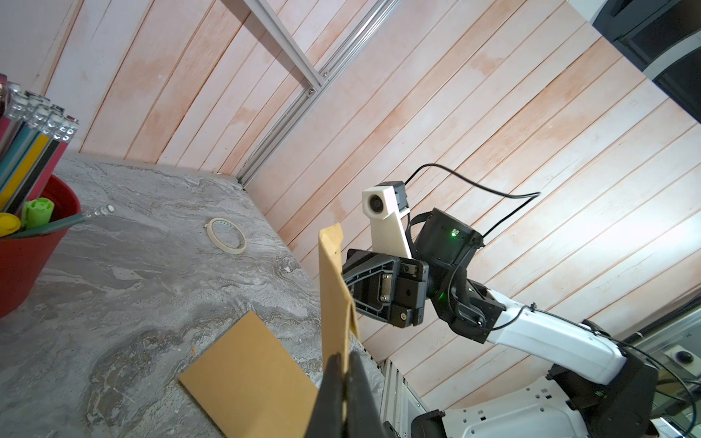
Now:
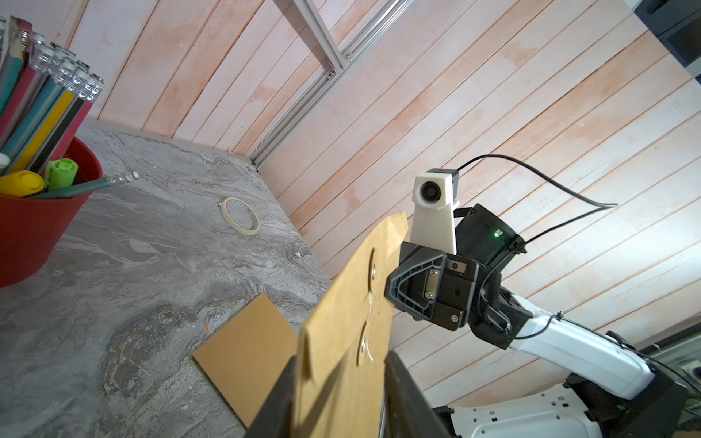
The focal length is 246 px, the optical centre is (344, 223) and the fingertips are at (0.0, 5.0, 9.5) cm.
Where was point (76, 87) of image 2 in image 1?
[51, 130]
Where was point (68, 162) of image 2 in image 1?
[44, 202]
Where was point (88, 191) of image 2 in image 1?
[65, 227]
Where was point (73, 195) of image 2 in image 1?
[51, 231]
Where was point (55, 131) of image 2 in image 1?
[31, 173]
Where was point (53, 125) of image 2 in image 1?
[28, 168]
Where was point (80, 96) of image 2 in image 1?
[55, 138]
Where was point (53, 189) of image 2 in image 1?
[31, 228]
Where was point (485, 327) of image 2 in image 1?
[459, 323]
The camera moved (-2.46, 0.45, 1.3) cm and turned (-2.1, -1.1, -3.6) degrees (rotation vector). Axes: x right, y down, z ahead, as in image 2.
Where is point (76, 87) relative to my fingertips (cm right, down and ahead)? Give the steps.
Match in image 1: (51, 130)
Lens distortion: small, but non-square pixels can throw off triangulation
Depth by eye ≈ 18.6 cm
Right of the camera ≈ -20.3 cm
Down from the camera ≈ -9.8 cm
Offset = (right, down, depth) − fingertips = (-20.3, -9.8, 18.6) − (0.0, 5.0, 9.5) = (-20.3, -14.8, 9.1) cm
Between the fingers? no
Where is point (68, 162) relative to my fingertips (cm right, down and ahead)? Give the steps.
Match in image 1: (44, 202)
Lens distortion: small, but non-square pixels can throw off triangulation
Depth by eye ≈ 18.2 cm
Right of the camera ≈ -20.5 cm
Down from the camera ≈ -4.3 cm
Offset = (right, down, depth) − fingertips = (-20.5, -4.3, 18.2) − (0.0, 5.0, 9.5) = (-20.5, -9.3, 8.7) cm
Between the fingers? no
